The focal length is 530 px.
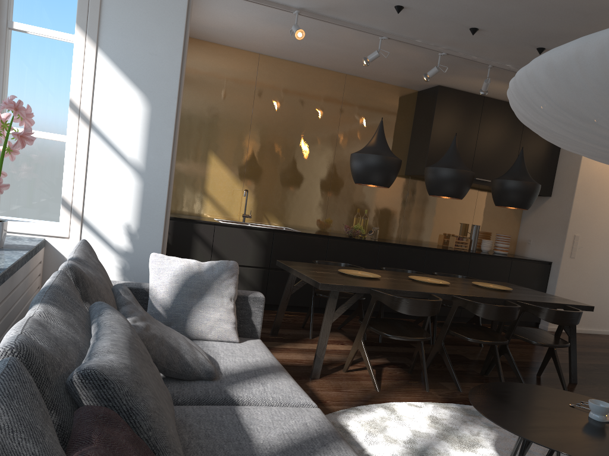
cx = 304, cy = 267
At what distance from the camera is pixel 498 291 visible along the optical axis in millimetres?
4515

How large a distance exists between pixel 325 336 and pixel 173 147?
162 centimetres

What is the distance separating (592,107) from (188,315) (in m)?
1.98

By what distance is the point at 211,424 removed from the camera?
173 centimetres

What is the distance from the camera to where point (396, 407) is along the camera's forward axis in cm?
332

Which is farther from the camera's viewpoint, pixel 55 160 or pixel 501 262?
pixel 55 160

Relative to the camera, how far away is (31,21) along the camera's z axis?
18547 millimetres

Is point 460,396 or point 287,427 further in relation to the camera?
point 460,396

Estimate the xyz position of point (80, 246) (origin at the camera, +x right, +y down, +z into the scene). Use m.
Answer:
(-1.02, -0.10, 2.39)

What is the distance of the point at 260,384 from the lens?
86.3 inches

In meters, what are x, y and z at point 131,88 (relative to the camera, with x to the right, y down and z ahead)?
(-0.97, -1.00, 2.94)

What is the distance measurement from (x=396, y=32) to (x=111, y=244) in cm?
316

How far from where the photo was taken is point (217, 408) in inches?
74.3

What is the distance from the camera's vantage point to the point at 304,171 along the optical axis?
6.30 meters

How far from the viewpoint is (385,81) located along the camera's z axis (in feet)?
20.9

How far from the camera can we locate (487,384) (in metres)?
2.49

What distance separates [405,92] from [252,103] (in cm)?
197

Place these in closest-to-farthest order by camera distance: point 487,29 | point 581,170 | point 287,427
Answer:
point 287,427, point 487,29, point 581,170

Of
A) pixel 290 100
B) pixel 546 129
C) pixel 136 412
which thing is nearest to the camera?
pixel 136 412

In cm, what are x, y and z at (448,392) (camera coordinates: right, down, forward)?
(103, 90, 378)

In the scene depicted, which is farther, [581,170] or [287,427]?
[581,170]

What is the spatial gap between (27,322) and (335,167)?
5539 mm

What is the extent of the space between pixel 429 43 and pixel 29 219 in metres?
36.9
